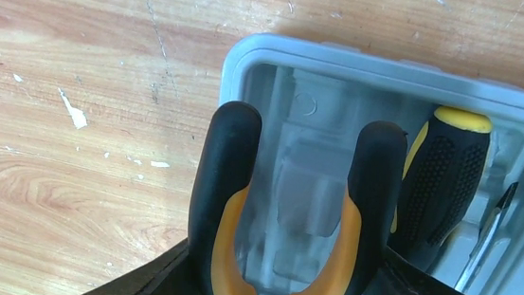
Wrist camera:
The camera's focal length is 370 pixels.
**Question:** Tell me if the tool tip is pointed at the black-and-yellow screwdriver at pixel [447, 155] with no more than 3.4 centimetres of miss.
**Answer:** No.

